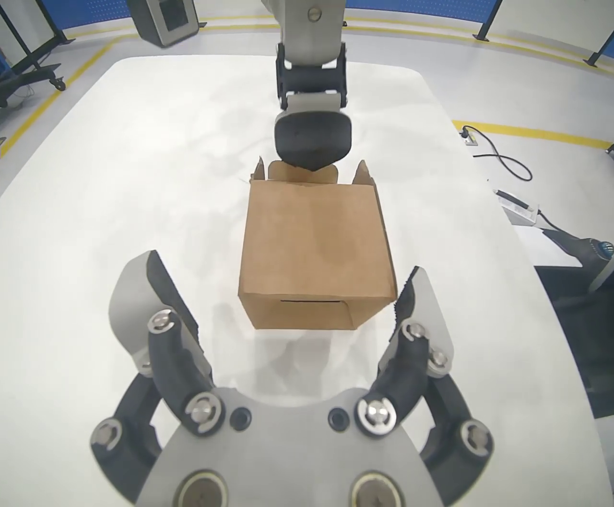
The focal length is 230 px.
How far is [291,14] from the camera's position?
0.12m

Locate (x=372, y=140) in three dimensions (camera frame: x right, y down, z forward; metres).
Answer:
(0.109, -0.160, 0.308)

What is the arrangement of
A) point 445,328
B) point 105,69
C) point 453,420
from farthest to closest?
1. point 105,69
2. point 445,328
3. point 453,420

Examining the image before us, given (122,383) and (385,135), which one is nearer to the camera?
(122,383)

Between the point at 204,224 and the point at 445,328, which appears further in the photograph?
the point at 204,224

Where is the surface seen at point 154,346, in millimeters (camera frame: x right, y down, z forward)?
(-43, 27, 69)

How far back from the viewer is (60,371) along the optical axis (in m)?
0.16

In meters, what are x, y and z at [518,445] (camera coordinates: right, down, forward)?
(0.161, 0.134, 0.144)

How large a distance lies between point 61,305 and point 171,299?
18.0cm

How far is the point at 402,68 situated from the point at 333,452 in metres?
0.60

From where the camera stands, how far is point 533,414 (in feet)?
0.50

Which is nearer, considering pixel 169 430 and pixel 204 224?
pixel 169 430

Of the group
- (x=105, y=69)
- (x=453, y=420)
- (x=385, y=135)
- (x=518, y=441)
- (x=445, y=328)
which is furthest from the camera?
(x=105, y=69)

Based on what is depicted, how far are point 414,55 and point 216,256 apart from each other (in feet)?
8.48

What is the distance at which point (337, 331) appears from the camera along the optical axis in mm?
183

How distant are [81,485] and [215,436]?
0.17m

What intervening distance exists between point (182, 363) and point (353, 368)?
13.9 cm

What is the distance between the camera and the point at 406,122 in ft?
1.10

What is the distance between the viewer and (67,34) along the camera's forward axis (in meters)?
2.08

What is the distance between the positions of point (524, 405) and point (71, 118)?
621mm

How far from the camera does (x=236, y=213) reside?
0.780ft

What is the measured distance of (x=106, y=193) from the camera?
0.25 meters

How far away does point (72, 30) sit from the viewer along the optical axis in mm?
2054
